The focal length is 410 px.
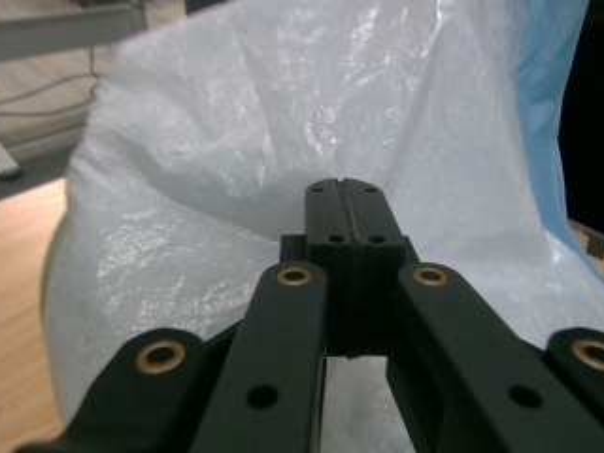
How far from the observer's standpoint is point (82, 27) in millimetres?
1688

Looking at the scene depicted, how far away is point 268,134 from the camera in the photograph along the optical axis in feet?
0.496

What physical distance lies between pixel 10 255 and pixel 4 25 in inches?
61.11

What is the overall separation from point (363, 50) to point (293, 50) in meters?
0.029

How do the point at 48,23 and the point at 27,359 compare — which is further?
the point at 48,23

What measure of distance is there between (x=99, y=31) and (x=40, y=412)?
1865 millimetres

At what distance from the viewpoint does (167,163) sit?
146 mm

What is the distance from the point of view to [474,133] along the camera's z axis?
169 mm

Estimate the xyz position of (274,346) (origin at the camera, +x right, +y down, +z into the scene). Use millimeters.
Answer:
(-4, 18, 61)

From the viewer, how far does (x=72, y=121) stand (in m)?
1.769

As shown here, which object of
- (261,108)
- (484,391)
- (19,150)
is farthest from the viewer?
(19,150)

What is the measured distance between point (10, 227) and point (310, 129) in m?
0.408

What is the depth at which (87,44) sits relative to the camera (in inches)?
68.47

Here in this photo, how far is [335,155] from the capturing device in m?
0.155

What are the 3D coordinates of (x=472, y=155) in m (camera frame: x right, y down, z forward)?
(0.071, -0.029, 0.167)

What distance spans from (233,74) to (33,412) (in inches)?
11.18

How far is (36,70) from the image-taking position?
2090 mm

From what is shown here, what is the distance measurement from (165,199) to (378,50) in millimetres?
104

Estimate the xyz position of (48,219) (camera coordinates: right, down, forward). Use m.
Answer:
(-0.269, -0.007, 0.437)

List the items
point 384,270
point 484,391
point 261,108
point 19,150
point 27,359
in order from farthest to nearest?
1. point 19,150
2. point 27,359
3. point 261,108
4. point 384,270
5. point 484,391

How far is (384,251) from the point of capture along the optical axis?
0.085 metres

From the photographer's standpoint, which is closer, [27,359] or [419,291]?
[419,291]

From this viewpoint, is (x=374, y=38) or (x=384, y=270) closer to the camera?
(x=384, y=270)
